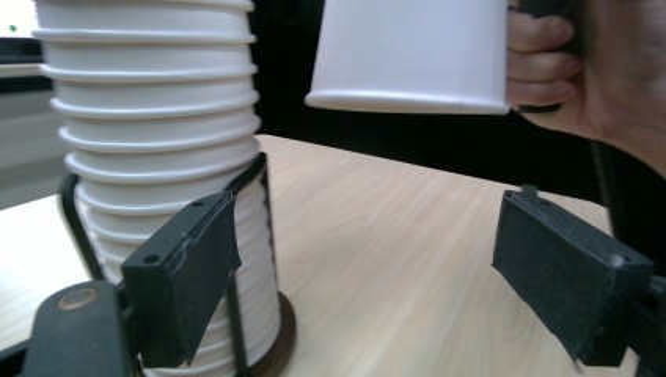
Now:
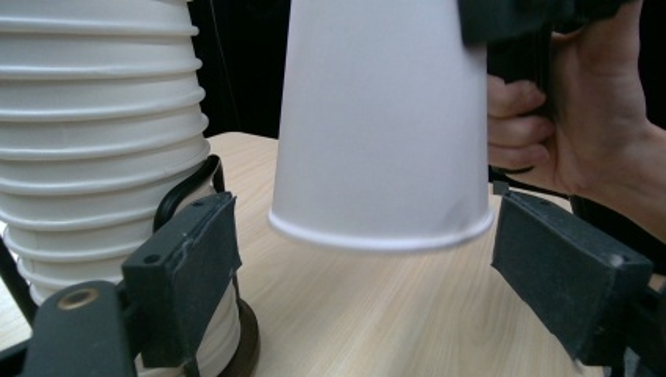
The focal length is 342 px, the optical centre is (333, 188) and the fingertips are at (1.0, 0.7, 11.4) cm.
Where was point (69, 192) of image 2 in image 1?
[148, 181]
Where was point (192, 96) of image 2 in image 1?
[249, 98]
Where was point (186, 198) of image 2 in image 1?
[242, 190]
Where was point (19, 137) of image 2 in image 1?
[111, 132]
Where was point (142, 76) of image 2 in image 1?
[210, 79]
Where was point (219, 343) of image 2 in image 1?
[260, 330]
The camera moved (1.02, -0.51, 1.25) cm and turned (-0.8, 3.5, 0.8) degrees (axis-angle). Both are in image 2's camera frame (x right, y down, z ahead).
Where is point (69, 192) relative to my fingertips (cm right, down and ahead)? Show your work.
Same point in image 1: (148, 181)
Lens distortion: small
With the camera's turn undone = (148, 181) rotated by (0.8, -3.5, -0.8) degrees = (120, 179)
Shift in x = 120 − 69 = 51 px
Pixels from centre = 120 − 333 = -213 px
Depth = (focal length × move right − pixels from centre × move ahead) / shift = (342 × 1.02 − (-213) × 1.25) / 51 = (348.84 − (-266.25)) / 51 = 615.09 / 51 = 12.1 cm
Right of the camera = (x − centre x) × depth / focal length = (69 − 333) × 12.1 / 342 = -9.3 cm
Down from the camera = (y − centre y) × depth / focal length = (192 − 188) × 12.1 / 342 = 0.1 cm
From the fingertips = (right, down, depth) − fingertips = (-9.3, 0.1, 12.1) − (1.0, 0.7, 11.4) = (-10.3, -0.6, 0.7) cm
Between the fingers? no
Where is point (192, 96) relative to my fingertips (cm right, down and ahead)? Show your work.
Same point in image 1: (249, 98)
Lens distortion: small
With the camera's turn undone = (249, 98) rotated by (0.8, -3.5, -0.8) degrees = (225, 93)
Shift in x = 225 − 192 = 33 px
Pixels from centre = 225 − 333 = -108 px
Depth = (focal length × move right − pixels from centre × move ahead) / shift = (342 × 1.02 − (-108) × 1.25) / 33 = (348.84 − (-135)) / 33 = 483.84 / 33 = 14.7 cm
Right of the camera = (x − centre x) × depth / focal length = (192 − 333) × 14.7 / 342 = -6.1 cm
Down from the camera = (y − centre y) × depth / focal length = (96 − 188) × 14.7 / 342 = -4.0 cm
From the fingertips = (right, down, depth) − fingertips = (-6.1, -4.0, 14.7) − (1.0, 0.7, 11.4) = (-7.1, -4.7, 3.3) cm
Between the fingers? no
